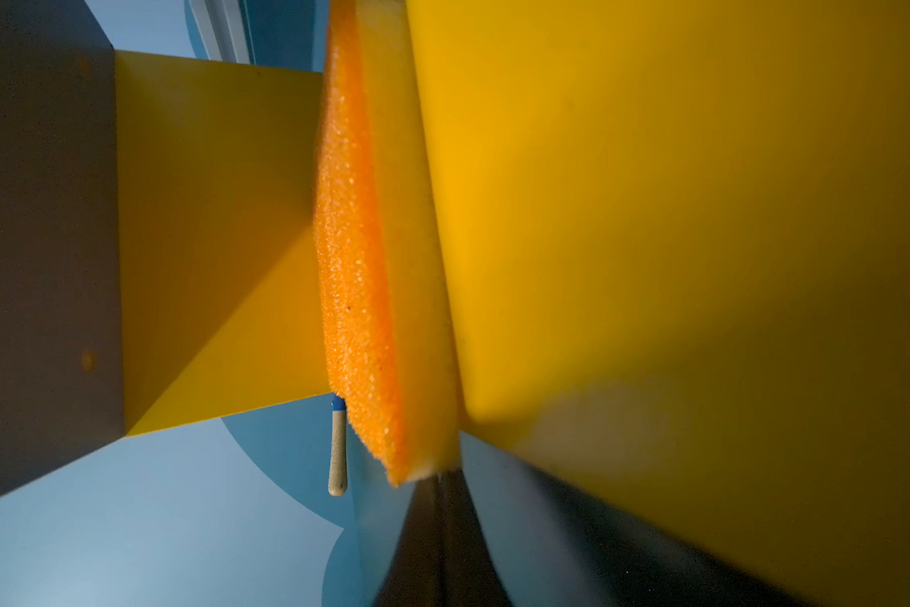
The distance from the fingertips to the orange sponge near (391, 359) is 0.037 m.
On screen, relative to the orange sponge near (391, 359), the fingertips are lower.
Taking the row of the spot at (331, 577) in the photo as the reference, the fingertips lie above it.
